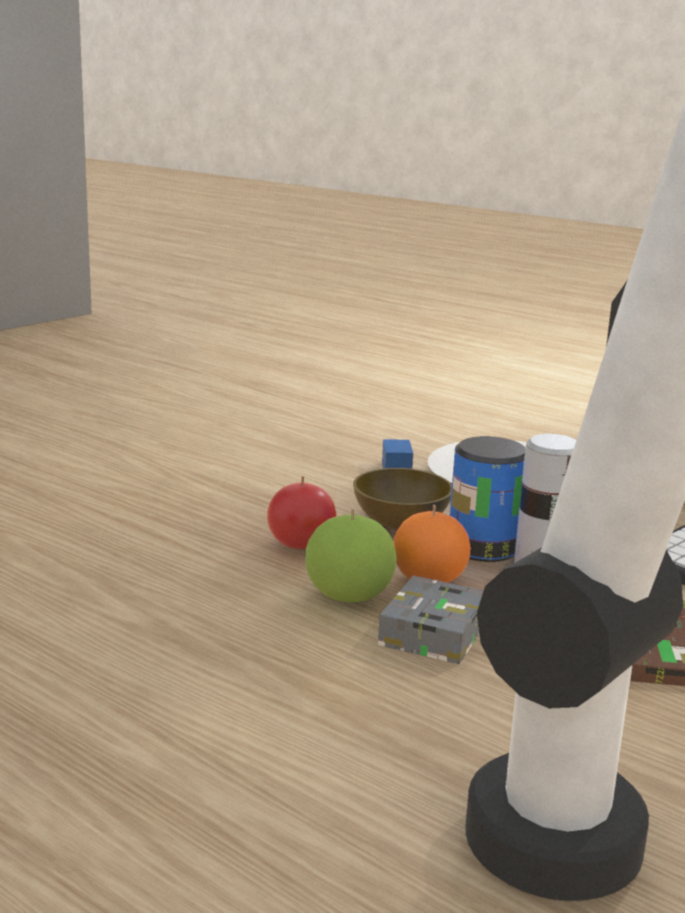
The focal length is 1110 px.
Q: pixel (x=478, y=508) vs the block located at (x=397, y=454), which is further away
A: The block located at (x=397, y=454).
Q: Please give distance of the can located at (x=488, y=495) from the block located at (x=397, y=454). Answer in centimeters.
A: 24.9 centimeters.
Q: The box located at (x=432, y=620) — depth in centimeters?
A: 92.0 centimeters.
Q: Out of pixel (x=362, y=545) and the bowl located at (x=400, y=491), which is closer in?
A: Pixel (x=362, y=545).
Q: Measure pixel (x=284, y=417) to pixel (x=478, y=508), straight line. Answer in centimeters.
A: 49.7 centimeters.
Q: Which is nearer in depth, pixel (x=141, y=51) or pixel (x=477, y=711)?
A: Pixel (x=477, y=711).
